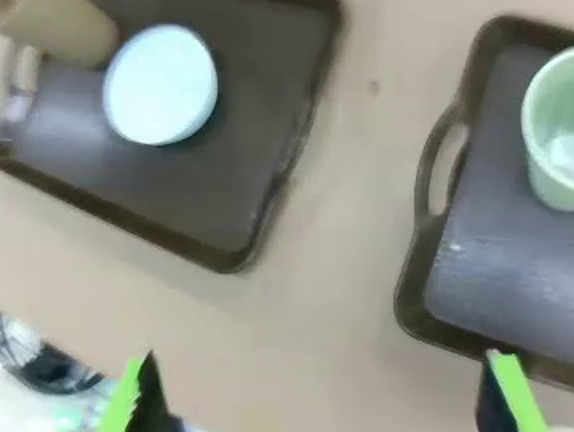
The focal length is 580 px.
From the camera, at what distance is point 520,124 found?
0.462 meters

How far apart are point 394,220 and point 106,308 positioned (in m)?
0.316

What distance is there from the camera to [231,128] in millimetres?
559

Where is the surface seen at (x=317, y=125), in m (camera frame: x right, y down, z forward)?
(0.028, -0.084, 0.533)

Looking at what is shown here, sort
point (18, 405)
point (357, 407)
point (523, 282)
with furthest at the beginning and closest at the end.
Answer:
point (18, 405) > point (357, 407) > point (523, 282)

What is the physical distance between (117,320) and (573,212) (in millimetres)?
454

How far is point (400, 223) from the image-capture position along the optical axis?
1.624 feet

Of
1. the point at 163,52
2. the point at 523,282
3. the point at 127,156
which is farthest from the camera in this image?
the point at 127,156

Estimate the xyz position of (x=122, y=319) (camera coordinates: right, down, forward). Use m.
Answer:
(-0.172, 0.107, 0.584)

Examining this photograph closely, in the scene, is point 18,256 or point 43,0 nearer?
point 43,0

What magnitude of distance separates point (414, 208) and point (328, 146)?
3.90 inches

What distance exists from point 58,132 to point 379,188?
0.383 metres

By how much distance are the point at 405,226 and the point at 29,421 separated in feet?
1.941

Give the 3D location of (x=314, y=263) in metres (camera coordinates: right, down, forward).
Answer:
(0.024, 0.042, 0.518)

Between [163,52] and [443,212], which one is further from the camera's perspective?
[163,52]

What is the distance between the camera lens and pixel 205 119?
52.1 cm

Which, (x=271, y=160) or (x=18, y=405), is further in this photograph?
(x=18, y=405)

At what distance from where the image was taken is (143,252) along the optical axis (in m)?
0.583

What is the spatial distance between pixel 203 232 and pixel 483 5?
0.341 m

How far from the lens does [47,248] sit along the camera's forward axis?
0.633 metres

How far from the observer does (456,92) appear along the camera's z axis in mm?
489

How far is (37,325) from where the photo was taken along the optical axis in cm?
62.7

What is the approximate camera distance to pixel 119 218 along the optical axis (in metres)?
0.579
